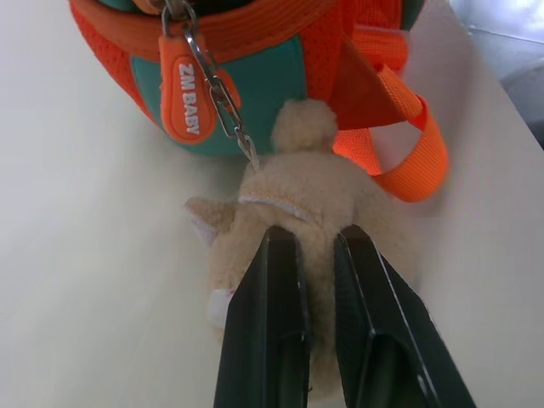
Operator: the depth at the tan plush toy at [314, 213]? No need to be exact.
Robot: It's roughly 9 cm from the lens.
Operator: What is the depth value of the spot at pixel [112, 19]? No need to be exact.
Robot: I'd estimate 10 cm.
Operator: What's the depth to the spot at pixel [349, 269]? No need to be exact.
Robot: Estimated at 7 cm.
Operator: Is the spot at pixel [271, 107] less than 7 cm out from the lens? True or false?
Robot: false
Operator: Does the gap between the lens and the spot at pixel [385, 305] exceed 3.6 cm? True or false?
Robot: true
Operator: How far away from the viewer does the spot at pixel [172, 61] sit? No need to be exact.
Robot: It's 9 cm away.
